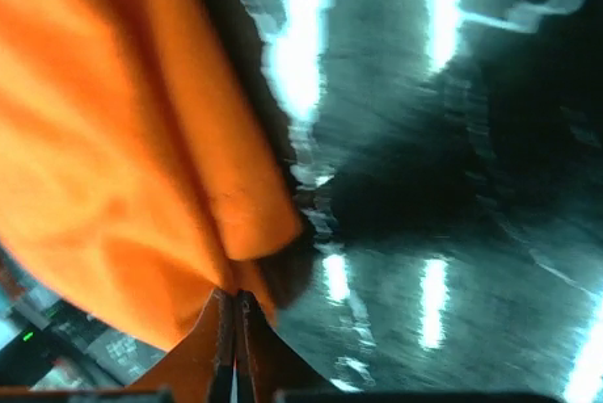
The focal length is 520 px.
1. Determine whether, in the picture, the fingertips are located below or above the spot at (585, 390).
Above.
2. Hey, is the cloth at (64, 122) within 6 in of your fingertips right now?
Yep.
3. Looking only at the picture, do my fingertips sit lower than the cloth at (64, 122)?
Yep.
